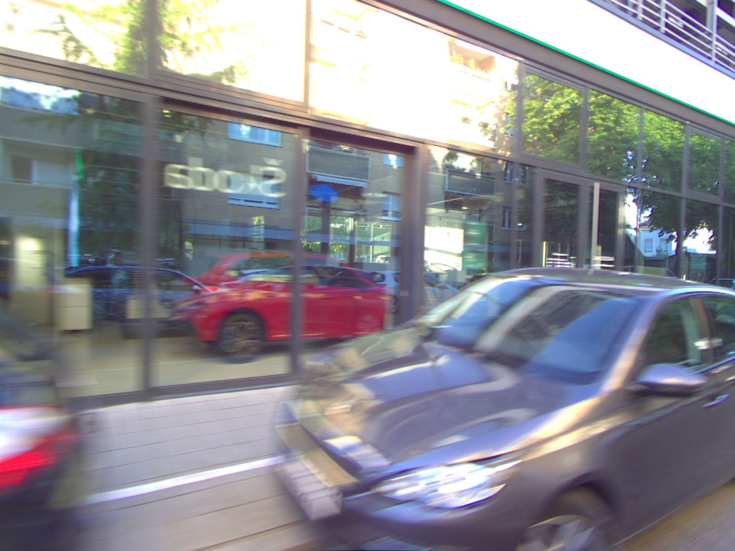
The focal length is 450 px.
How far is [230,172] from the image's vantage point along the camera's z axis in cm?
1996

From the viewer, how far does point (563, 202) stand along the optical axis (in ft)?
69.4

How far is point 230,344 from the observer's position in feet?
24.0

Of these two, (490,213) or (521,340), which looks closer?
(521,340)

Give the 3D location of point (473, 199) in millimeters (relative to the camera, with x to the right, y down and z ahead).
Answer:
(6604, -4586, 28180)

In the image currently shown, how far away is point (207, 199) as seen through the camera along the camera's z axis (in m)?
19.3

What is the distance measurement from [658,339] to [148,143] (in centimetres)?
496

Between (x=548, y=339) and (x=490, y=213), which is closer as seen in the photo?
(x=548, y=339)

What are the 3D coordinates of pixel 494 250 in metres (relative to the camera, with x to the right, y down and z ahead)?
(7.87, -1.52, 27.86)

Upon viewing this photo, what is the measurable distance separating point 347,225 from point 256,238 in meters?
4.53

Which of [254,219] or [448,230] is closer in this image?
[254,219]

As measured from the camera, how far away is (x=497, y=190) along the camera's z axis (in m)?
27.6

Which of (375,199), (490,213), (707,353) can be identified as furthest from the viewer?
(490,213)

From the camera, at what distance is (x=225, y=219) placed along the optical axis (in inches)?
774

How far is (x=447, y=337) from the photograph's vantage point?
2.82m

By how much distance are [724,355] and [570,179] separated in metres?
5.46

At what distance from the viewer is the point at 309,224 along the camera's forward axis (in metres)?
21.5

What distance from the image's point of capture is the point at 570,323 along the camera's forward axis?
3520mm

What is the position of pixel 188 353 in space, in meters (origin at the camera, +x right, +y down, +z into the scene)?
(-2.70, 1.13, 6.82)

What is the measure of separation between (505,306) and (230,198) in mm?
18025

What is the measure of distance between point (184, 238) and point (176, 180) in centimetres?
265

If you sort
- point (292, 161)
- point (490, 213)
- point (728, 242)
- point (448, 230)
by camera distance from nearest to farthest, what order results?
point (292, 161), point (448, 230), point (490, 213), point (728, 242)

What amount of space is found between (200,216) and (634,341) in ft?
62.2
